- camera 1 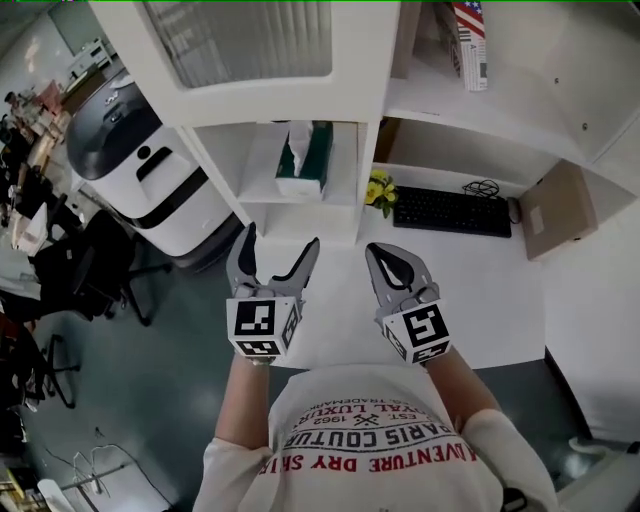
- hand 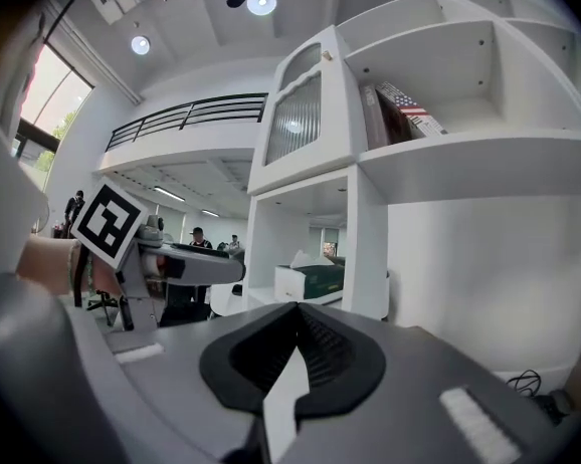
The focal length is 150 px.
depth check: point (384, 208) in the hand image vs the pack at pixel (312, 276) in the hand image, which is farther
I'd go with point (384, 208) in the hand image.
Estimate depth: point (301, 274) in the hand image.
Estimated at 25.2 cm.
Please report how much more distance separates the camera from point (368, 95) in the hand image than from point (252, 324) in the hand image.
Roughly 18.1 cm.
